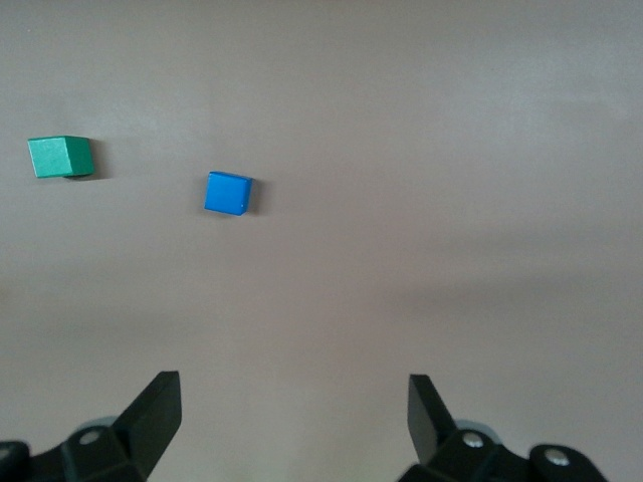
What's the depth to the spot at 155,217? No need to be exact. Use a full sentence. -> The distance from the camera to the spot at 155,217 is 553mm.
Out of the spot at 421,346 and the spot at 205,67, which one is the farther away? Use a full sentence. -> Seen from the camera, of the spot at 421,346 and the spot at 205,67 the further one is the spot at 421,346.
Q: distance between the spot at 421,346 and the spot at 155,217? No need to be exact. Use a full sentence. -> Between the spot at 421,346 and the spot at 155,217, the distance is 440mm.
